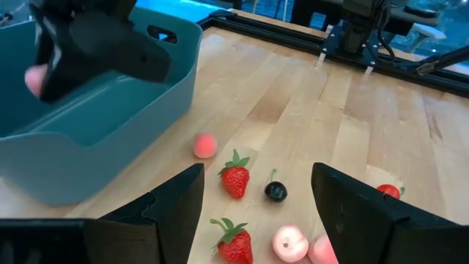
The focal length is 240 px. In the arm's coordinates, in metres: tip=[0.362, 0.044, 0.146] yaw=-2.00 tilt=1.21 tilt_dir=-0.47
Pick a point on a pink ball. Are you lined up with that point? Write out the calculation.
Pink ball: at (205, 147)
Going straight down, the gripper lands: below the image
Gap right in the image ≈ -0.036 m
Gap up in the image ≈ 0.148 m
Image right, in the arm's axes = (cos(yaw), sin(yaw)) = (cos(-2.00), sin(-2.00)) = (-0.416, -0.909)
Image up, in the arm's axes = (-sin(yaw), cos(yaw)) = (0.909, -0.416)
Move = gap right × image right + gap up × image up = -0.036 × (-0.416, -0.909) + 0.148 × (0.909, -0.416) = (0.150, -0.029) m
Target = tip + move = (0.362, 0.044) + (0.150, -0.029) = (0.512, 0.015) m
Distance to move = √(0.150² + (-0.029)²) = 0.153 m
Lined up (within 0.02 m)? 0.153 ≥ 0.02, so no
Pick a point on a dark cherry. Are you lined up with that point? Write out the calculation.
Dark cherry: at (276, 191)
Going straight down, the gripper lands: below the image
Gap right in the image ≈ 0.049 m
Gap up in the image ≈ 0.087 m
Image right, in the arm's axes = (cos(yaw), sin(yaw)) = (cos(-2.00), sin(-2.00)) = (-0.416, -0.909)
Image up, in the arm's axes = (-sin(yaw), cos(yaw)) = (0.909, -0.416)
Move = gap right × image right + gap up × image up = 0.049 × (-0.416, -0.909) + 0.087 × (0.909, -0.416) = (0.059, -0.081) m
Target = tip + move = (0.362, 0.044) + (0.059, -0.081) = (0.421, -0.037) m
Distance to move = √(0.059² + (-0.081)²) = 0.100 m
Lined up (within 0.02 m)? 0.100 ≥ 0.02, so no
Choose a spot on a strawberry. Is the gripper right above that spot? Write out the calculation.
Strawberry: at (234, 178)
Going straight down, the gripper lands: below the image
Gap right in the image ≈ 0.001 m
Gap up in the image ≈ 0.098 m
Image right, in the arm's axes = (cos(yaw), sin(yaw)) = (cos(-2.00), sin(-2.00)) = (-0.416, -0.909)
Image up, in the arm's axes = (-sin(yaw), cos(yaw)) = (0.909, -0.416)
Move = gap right × image right + gap up × image up = 0.001 × (-0.416, -0.909) + 0.098 × (0.909, -0.416) = (0.089, -0.042) m
Target = tip + move = (0.362, 0.044) + (0.089, -0.042) = (0.451, 0.002) m
Distance to move = √(0.089² + (-0.042)²) = 0.098 m
Lined up (within 0.02 m)? 0.098 ≥ 0.02, so no
